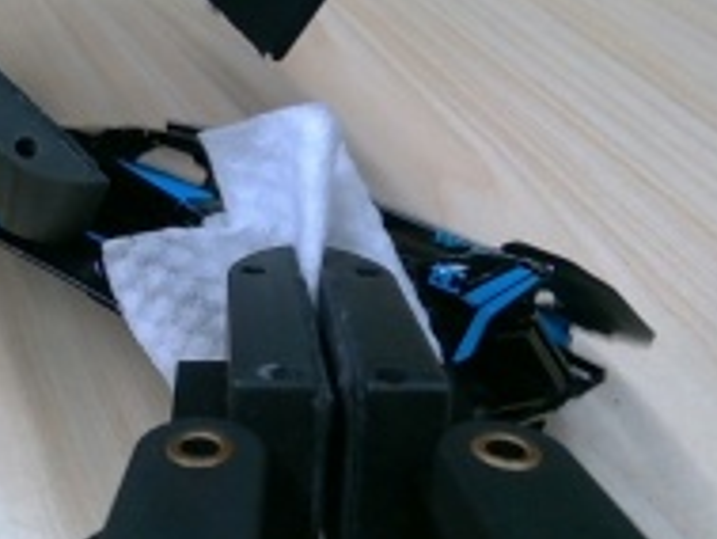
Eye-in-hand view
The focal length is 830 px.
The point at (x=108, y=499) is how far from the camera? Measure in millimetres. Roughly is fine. It's about 158 millimetres away.
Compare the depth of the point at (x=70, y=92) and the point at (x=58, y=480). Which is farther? the point at (x=70, y=92)
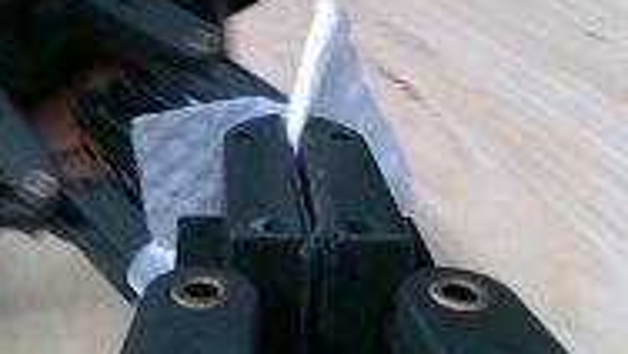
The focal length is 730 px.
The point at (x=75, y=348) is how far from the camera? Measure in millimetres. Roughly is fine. It's about 308 millimetres away.
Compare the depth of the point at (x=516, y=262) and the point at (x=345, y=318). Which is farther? the point at (x=516, y=262)
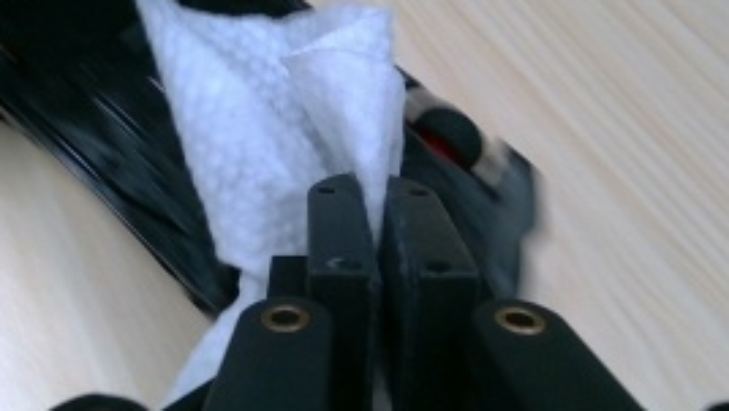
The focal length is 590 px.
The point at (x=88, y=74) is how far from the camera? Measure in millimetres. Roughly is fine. It's about 124 millimetres away.
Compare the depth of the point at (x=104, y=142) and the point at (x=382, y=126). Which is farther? the point at (x=104, y=142)
